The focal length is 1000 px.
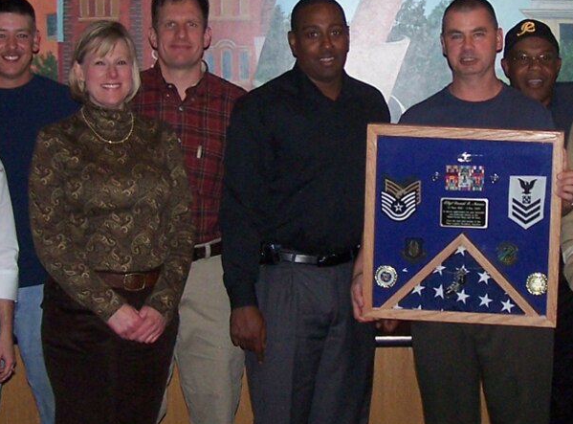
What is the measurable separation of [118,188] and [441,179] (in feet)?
3.50

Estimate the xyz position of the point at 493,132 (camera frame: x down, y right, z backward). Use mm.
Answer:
(-254, 664, -3244)

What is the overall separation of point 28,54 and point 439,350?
70.9 inches

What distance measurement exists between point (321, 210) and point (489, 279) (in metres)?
0.60

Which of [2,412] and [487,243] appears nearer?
[487,243]

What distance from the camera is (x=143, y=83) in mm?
3527

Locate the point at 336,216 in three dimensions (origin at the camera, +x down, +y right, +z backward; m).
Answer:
(0.02, 0.17, -3.36)

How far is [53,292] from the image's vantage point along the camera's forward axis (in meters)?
3.04

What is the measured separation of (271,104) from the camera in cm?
336

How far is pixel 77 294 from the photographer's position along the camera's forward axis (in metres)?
2.92

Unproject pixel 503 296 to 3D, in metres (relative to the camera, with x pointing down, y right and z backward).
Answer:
(0.28, 0.71, -3.27)

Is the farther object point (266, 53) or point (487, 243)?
point (266, 53)

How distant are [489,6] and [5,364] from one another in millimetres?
1968

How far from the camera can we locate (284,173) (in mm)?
3351

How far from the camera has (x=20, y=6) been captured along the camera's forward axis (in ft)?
11.9

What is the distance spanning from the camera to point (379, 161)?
3.32m

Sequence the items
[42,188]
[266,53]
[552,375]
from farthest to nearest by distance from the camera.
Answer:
[266,53], [552,375], [42,188]

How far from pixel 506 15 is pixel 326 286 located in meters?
1.66

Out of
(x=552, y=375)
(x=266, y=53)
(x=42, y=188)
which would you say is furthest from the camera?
(x=266, y=53)

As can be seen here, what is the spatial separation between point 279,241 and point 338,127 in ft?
1.41

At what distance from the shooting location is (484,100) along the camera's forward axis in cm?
338

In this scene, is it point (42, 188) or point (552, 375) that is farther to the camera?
point (552, 375)

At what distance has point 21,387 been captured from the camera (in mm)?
4389
